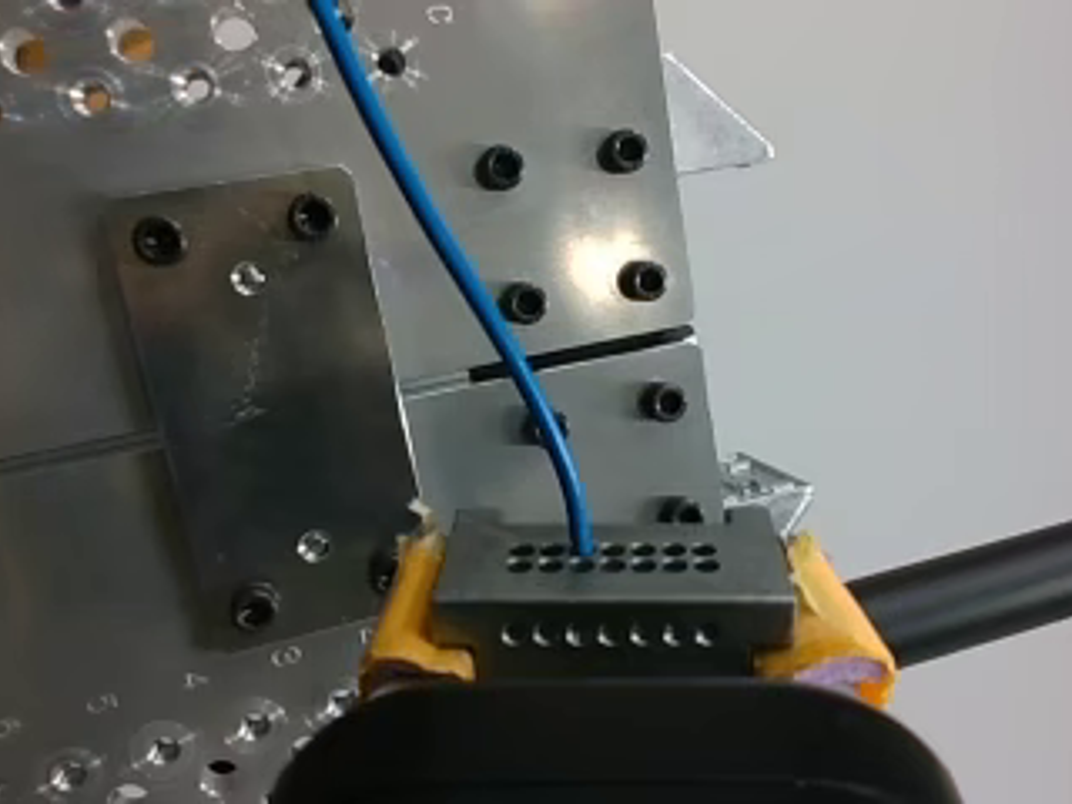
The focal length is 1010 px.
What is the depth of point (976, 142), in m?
0.295
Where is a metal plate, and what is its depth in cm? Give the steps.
Pixel: (256, 319)
Edge pixels: (223, 186), (333, 625)
Size in pixels = √((333 − 223)² + (625 − 186)²) = 453 px
Actual size ≈ 9.8 cm
Depth = focal length × actual size ÷ size in pixels = 1010 × 9.8 ÷ 453 = 21.8 cm
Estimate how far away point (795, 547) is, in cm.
13.1
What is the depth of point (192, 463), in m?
0.215
